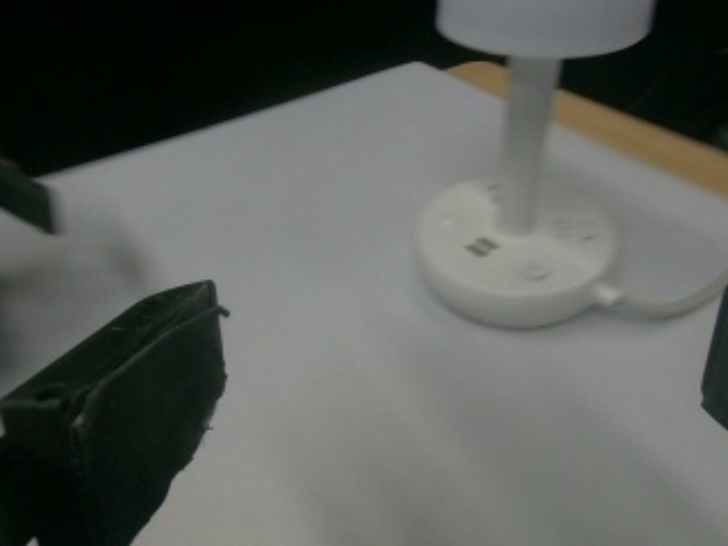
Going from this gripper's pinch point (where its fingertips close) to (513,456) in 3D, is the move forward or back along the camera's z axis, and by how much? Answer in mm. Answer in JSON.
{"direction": "forward", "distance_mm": 102}

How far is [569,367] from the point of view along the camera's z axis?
0.242 m

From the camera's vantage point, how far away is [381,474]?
0.704ft

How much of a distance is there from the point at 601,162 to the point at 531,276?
188mm

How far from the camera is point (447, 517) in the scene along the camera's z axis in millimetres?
198

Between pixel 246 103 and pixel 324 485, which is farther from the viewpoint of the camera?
pixel 246 103

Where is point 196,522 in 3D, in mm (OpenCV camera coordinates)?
(-69, 103, 211)

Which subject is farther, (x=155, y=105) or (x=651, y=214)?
(x=155, y=105)

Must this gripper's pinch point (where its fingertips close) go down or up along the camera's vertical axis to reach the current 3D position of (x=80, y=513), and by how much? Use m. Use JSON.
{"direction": "down", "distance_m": 0.020}

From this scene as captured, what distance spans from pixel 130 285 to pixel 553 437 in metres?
0.266

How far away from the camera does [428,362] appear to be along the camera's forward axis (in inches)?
10.06

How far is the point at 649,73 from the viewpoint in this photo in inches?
50.78

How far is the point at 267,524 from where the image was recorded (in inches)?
8.11

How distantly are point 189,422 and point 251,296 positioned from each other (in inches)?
9.10

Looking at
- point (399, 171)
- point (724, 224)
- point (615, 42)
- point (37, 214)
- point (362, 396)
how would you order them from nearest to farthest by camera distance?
point (615, 42) < point (362, 396) < point (37, 214) < point (724, 224) < point (399, 171)

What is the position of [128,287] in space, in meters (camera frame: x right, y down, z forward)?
(-0.148, 0.009, 0.325)

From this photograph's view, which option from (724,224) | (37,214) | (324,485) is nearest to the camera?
(324,485)

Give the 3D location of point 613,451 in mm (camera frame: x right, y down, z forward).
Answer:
(110, 79, 207)

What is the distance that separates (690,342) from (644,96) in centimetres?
136.4

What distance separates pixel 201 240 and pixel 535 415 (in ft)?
0.816

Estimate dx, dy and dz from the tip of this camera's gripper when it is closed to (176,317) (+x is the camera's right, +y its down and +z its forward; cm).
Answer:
(-4.8, -0.2, -3.3)

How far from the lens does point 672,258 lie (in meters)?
0.290

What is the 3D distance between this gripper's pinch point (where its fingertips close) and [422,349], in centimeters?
15.5

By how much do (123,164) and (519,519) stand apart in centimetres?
41.6

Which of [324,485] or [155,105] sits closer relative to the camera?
[324,485]

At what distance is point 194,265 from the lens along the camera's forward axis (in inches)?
13.21

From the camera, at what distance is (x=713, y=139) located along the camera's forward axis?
1.515 m
